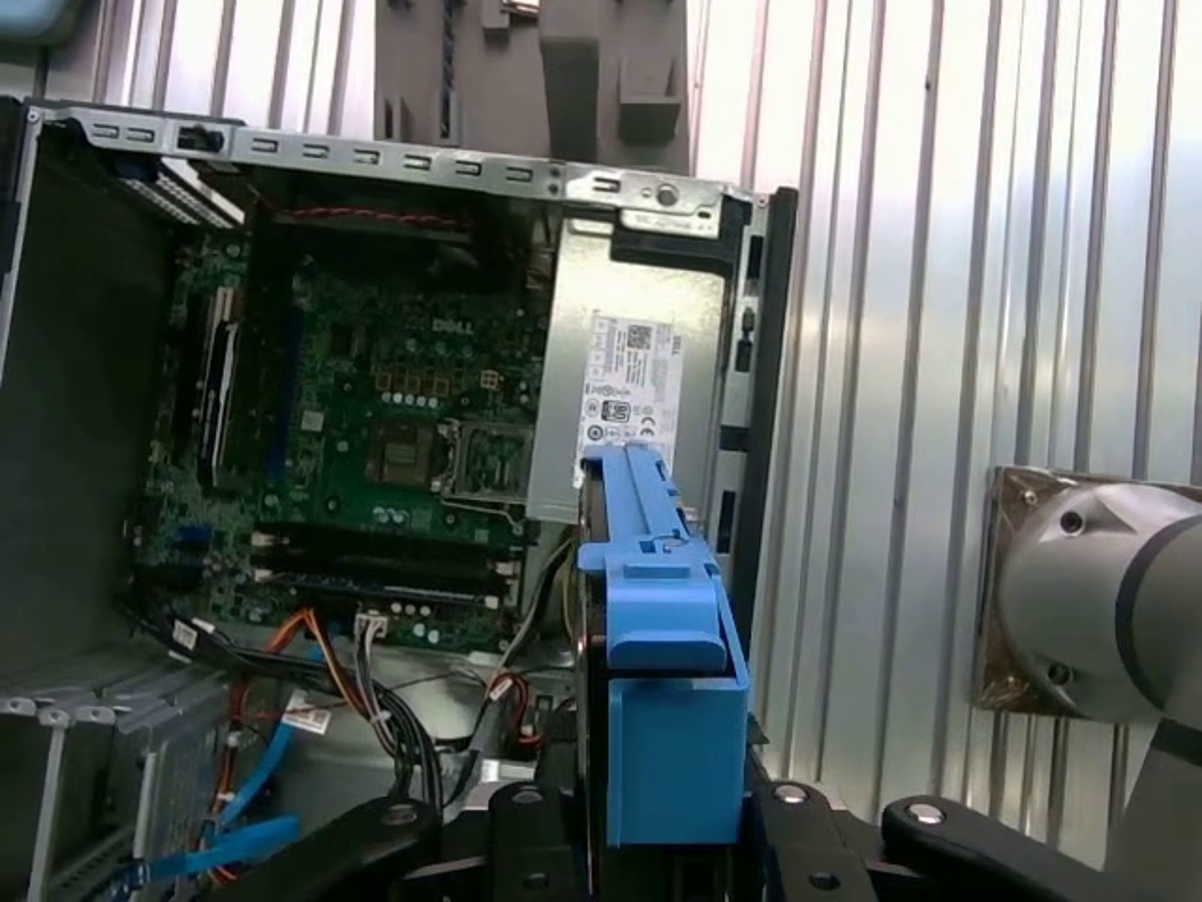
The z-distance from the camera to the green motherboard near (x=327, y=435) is 47 cm.
